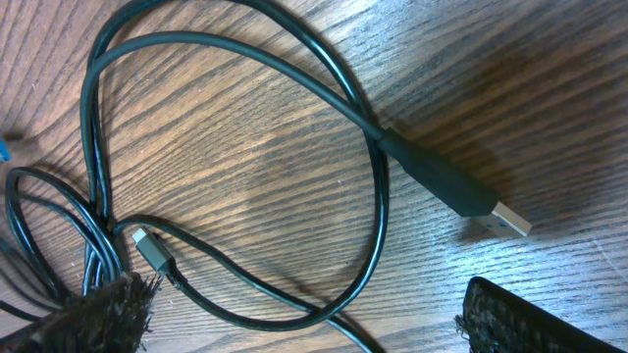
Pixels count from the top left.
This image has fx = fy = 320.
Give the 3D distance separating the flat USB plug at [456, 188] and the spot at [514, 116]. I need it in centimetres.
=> Estimated: 2.6cm.
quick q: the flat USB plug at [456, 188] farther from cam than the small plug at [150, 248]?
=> no
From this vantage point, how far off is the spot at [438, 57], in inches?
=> The camera is 3.6in from the spot at [438, 57].
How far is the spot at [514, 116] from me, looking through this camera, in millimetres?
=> It's 89mm away.
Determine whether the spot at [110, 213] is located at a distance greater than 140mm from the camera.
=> yes
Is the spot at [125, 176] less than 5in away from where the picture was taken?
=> no
